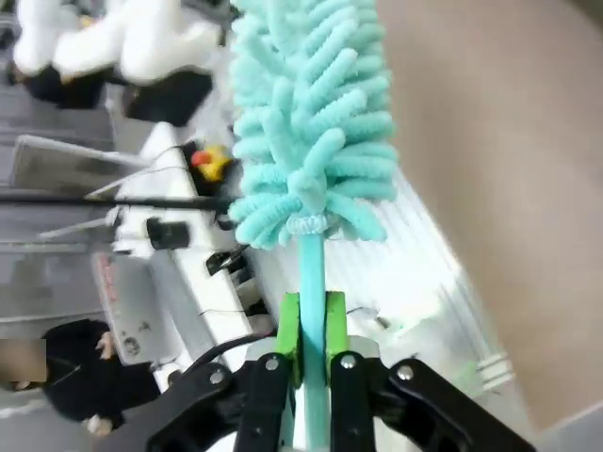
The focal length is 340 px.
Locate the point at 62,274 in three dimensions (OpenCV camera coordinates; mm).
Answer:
(-1945, 335, 2283)

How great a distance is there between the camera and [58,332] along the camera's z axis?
4.368 feet

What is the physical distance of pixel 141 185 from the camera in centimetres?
105.0

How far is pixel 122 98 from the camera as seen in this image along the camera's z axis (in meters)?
2.023

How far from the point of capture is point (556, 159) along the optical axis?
13.96 inches

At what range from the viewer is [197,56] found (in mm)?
661

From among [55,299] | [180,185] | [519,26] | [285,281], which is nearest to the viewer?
[519,26]

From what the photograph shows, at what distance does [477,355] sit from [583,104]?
1.506 feet

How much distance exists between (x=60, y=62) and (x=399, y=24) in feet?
2.526

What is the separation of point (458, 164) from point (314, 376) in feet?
1.362

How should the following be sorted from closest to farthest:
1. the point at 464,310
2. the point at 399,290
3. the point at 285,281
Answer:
1. the point at 464,310
2. the point at 399,290
3. the point at 285,281

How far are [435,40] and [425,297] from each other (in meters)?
0.451

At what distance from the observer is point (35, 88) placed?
5.658 ft

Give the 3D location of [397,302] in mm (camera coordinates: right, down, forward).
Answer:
(187, 136, 643)

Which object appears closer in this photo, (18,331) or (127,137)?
(18,331)

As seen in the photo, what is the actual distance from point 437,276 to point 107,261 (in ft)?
2.868

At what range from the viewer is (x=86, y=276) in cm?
242.9

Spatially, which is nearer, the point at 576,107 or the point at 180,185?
the point at 576,107

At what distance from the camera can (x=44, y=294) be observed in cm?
207.7

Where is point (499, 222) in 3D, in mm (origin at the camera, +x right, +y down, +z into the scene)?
(269, -14, 410)

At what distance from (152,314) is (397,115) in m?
0.859

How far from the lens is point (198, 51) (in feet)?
2.142
